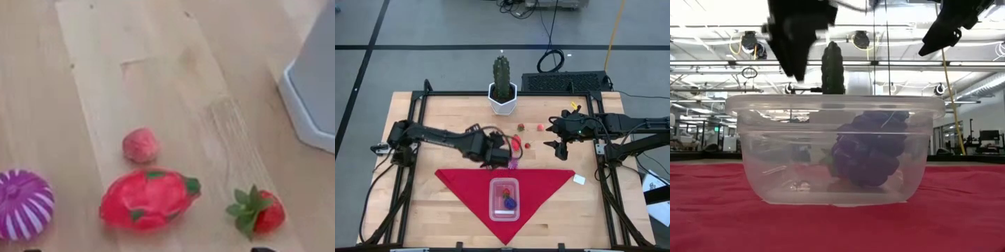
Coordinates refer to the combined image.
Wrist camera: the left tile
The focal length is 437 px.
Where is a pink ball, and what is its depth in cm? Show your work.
Position in the image: (140, 146)
Edges: (123, 146), (159, 146)
Apparent size = 159 - 123 = 36 px
Real size ≈ 3.0 cm
Depth = focal length * real size / apparent size = 437 * 3.0 / 36 = 36.4 cm
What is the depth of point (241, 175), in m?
0.37
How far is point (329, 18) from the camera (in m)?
0.30
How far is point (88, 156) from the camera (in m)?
0.38
